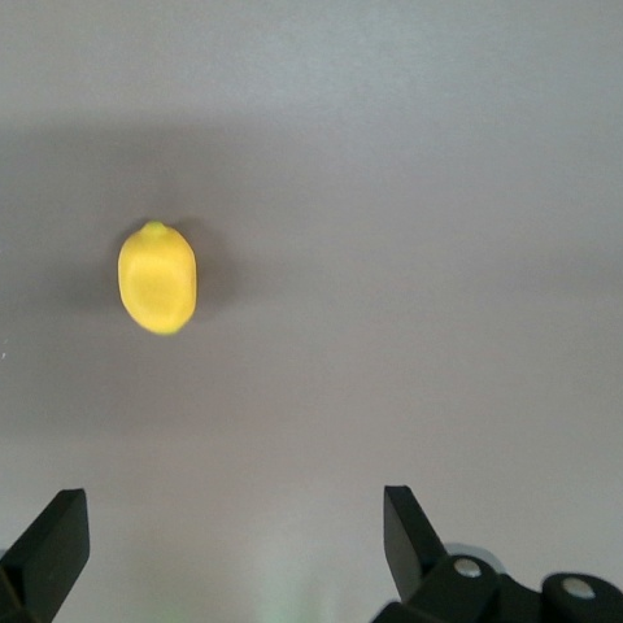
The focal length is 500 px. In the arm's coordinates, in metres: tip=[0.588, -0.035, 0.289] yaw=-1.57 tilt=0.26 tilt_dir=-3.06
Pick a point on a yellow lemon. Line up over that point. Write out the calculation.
Yellow lemon: pixel (157, 265)
Spot straight below the gripper: (245, 259)
Error right in the picture ≈ -0.065 m
Error up in the picture ≈ 0.010 m
Picture right, in the arm's axes = (cos(yaw), sin(yaw)) = (cos(-1.57), sin(-1.57)) = (0.001, -1.000)
Picture up, in the arm's axes = (-sin(yaw), cos(yaw)) = (1.000, 0.001)
Move = error right * picture right + error up * picture up = -0.065 * (0.001, -1.000) + 0.010 * (1.000, 0.001) = (0.010, 0.065) m
Target = tip + move = (0.588, -0.035) + (0.010, 0.065) = (0.598, 0.030) m
Distance to move = sqrt(0.010^2 + 0.065^2) = 0.066 m
Already lined up (within 0.02 m)? 0.066 >= 0.02, so no
